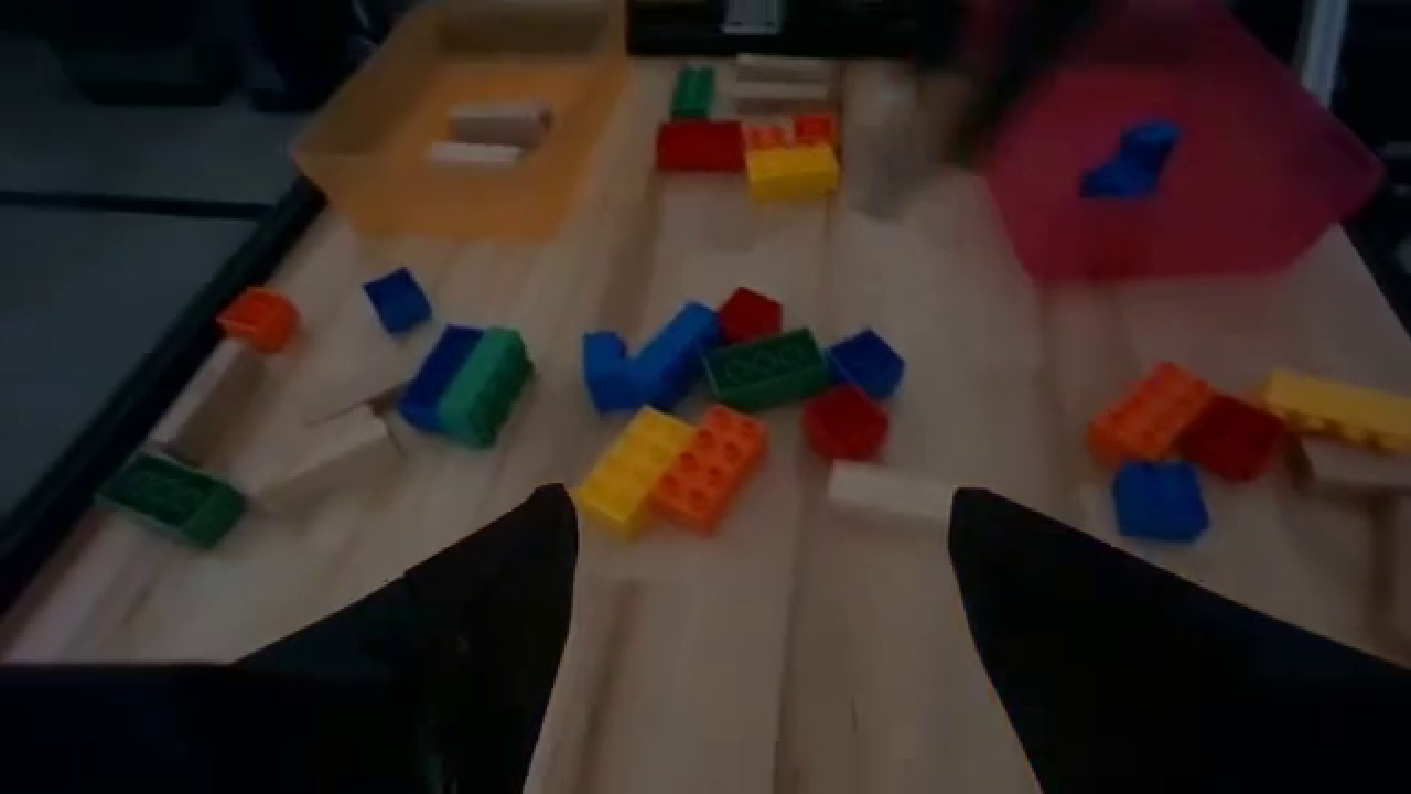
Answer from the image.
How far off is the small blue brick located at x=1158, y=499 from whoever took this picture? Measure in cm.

Around 33 cm.

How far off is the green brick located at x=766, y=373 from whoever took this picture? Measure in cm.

Around 39 cm.

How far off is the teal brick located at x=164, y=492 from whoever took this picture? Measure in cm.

Around 37 cm.

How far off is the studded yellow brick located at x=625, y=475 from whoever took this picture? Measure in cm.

Around 36 cm.

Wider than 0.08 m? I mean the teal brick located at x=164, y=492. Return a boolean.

False

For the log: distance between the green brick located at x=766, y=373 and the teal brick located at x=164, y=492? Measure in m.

Somewhere around 0.32 m.

